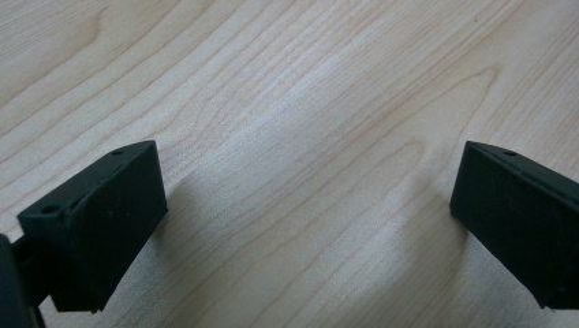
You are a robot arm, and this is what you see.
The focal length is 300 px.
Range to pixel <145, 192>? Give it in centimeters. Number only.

7.3

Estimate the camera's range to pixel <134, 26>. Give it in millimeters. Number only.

123

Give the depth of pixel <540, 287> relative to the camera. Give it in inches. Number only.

2.4

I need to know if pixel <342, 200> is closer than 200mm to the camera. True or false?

true

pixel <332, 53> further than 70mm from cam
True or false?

true

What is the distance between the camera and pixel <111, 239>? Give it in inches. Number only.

2.4

